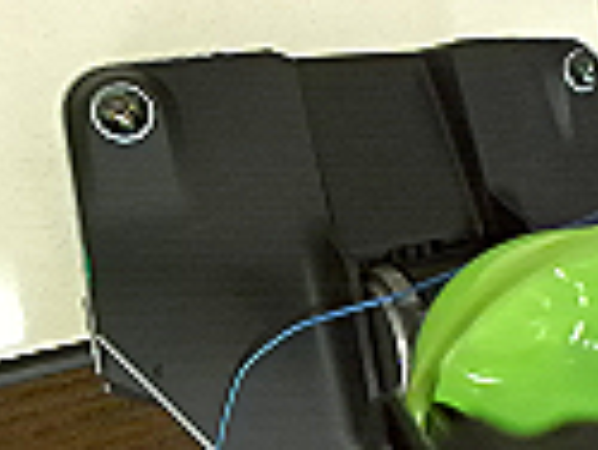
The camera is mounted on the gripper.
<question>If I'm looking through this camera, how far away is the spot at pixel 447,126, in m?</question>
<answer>about 0.515 m</answer>
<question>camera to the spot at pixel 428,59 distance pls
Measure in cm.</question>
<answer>about 53.4 cm</answer>
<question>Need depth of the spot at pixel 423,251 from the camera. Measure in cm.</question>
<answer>about 47.4 cm</answer>
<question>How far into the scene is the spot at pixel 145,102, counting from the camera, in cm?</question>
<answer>about 41.4 cm</answer>
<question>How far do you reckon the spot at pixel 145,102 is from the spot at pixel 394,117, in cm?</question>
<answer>about 27.4 cm</answer>
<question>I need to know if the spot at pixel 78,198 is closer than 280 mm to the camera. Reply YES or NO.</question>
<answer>NO</answer>
